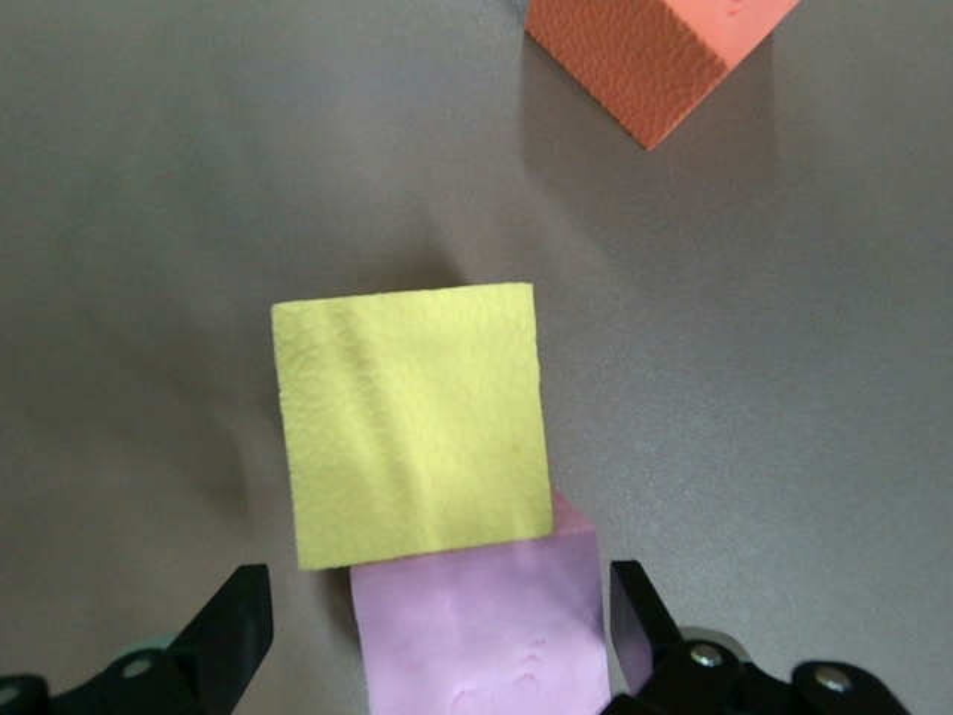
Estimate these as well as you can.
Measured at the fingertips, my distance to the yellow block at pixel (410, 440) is 5.4 cm.
